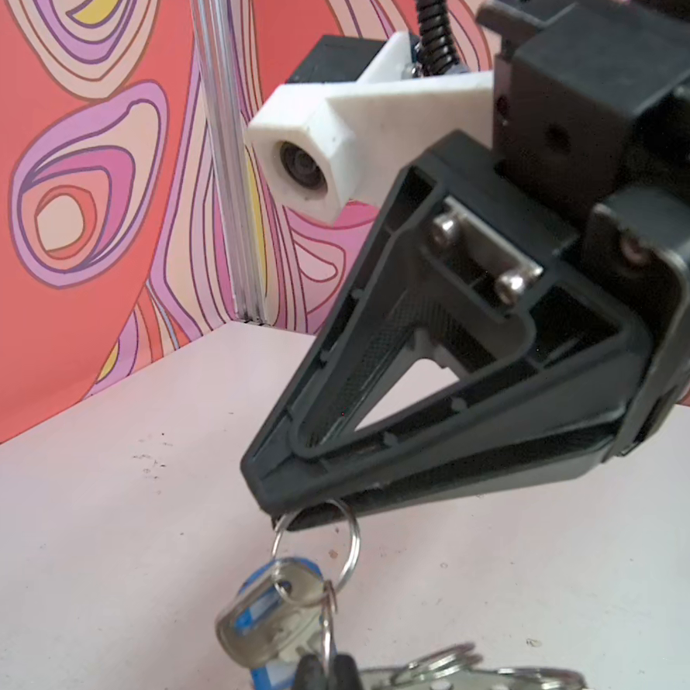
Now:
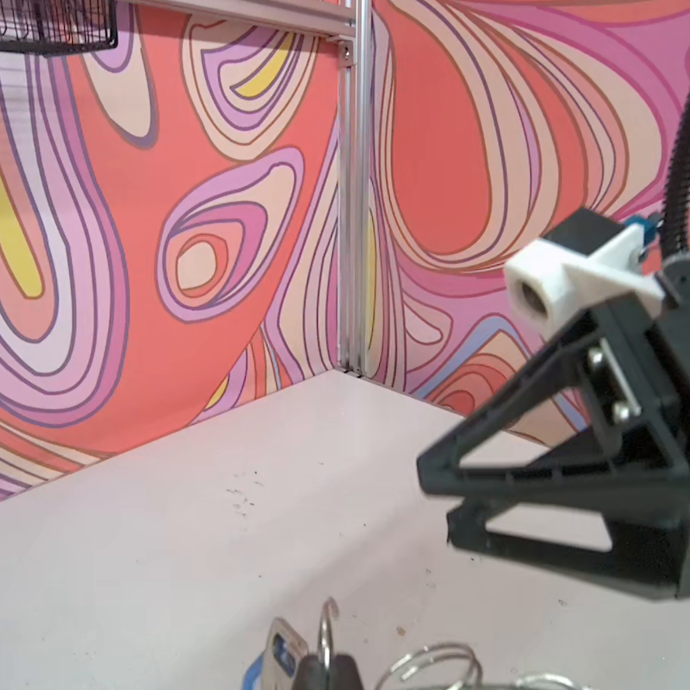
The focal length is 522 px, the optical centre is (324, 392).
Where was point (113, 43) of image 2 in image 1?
out of view
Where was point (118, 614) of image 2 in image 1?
[26, 605]
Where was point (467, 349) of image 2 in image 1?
hidden
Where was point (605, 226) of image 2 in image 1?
moved
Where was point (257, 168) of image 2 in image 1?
[114, 107]
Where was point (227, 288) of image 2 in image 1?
[101, 245]
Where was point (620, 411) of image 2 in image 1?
moved
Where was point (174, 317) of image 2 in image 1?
[44, 283]
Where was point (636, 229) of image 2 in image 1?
moved
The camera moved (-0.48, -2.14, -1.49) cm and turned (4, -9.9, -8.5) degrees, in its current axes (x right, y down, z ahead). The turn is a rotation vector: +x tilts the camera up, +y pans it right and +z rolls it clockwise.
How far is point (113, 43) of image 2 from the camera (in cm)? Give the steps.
In image 1: out of view, so can't triangulate
Depth ≈ 37.1 cm
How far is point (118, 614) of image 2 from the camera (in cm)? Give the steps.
In image 1: (26, 605)
Lens distortion: small, but non-square pixels can throw off triangulation
Depth ≈ 39.2 cm
